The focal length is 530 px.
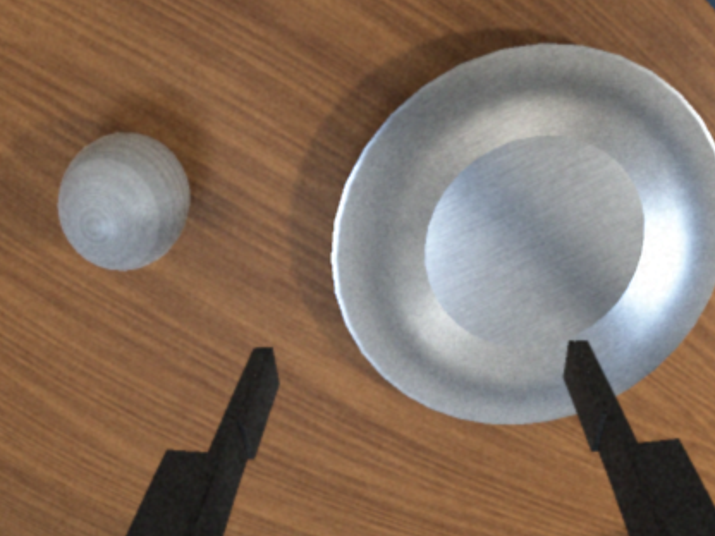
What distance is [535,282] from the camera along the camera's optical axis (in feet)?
0.953

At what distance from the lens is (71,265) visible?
29.7 cm

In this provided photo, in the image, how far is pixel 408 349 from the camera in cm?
29.9

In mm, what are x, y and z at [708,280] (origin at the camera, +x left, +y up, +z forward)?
(-208, -5, 268)

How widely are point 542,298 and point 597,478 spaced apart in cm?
18.8

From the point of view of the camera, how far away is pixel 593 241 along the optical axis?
0.278 m

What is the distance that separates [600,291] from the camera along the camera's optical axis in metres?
0.292

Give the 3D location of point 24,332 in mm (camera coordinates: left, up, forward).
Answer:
(232, -40, 319)

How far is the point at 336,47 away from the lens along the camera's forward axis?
243mm

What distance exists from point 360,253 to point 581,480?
0.267m

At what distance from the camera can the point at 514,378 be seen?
0.312 meters

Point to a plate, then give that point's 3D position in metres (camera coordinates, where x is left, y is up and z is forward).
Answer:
[530,231], at (-0.093, 0.021, 0.277)

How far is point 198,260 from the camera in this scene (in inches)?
11.57

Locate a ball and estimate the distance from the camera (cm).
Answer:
[124, 201], 21.4 cm
